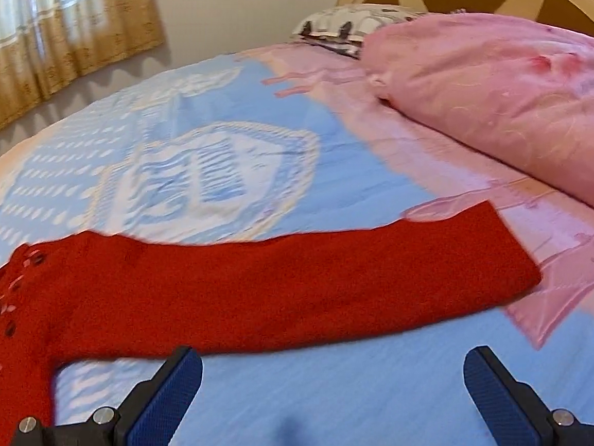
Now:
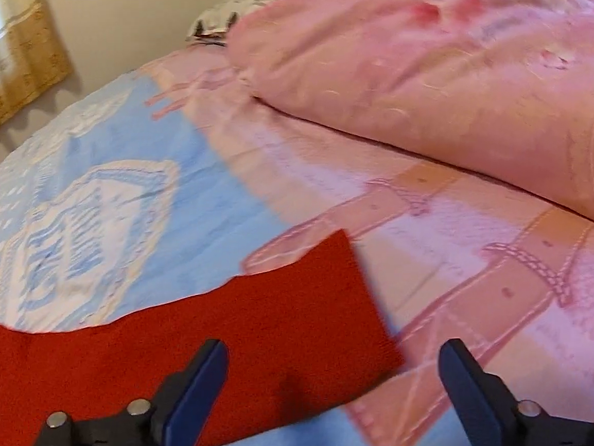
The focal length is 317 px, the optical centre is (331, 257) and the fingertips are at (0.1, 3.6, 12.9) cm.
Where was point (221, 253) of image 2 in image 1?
[378, 205]
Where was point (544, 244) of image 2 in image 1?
out of view
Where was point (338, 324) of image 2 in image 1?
[492, 257]
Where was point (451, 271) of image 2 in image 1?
[557, 242]
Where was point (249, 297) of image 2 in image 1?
[415, 235]
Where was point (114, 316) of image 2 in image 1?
[267, 236]
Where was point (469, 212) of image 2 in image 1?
[564, 213]
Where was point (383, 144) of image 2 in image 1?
[495, 159]
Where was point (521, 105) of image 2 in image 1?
out of view
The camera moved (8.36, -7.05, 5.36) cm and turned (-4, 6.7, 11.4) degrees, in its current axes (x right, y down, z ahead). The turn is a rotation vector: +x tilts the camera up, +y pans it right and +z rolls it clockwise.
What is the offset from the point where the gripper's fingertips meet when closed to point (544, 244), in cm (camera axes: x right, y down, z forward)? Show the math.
In image 1: out of view, so can't triangulate
Estimated depth: about 17.8 cm
Right of the camera: about 14.3 cm
Down from the camera: about -0.8 cm
From the fingertips = (right, down, depth) - fingertips = (14.3, -0.8, 17.8) - (0.1, 3.6, 12.9) = (14.2, -4.4, 4.9) cm
Between the fingers? no
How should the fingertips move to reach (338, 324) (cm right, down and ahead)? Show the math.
In image 1: (492, 257)
Lens distortion: noticeable, but triangulation still works here
Corrected for the turn = (492, 257) rotated by (4, -6.7, -11.4) degrees = (444, 209)
Parallax in y = 209 - 324 = -115 px
Pixels from centre = 209 - 257 = -48 px
Depth = (focal length * move down - pixels from centre * move ahead) / parallax = (317 * (-7.05) - (-48) * 5.36) / (-115) = (-2234.85 - (-257.28)) / (-115) = -1977.57 / (-115) = 17.2 cm
Right of the camera = (x - centre x) * depth / focal length = (338 - 331) * 17.2 / 317 = 0.4 cm
Down from the camera = (y - centre y) * depth / focal length = (324 - 257) * 17.2 / 317 = 3.6 cm
From the fingertips = (right, down, depth) - fingertips = (0.4, 3.6, 17.2) - (0.1, 3.6, 12.9) = (0.3, 0.0, 4.3) cm
Between the fingers? no
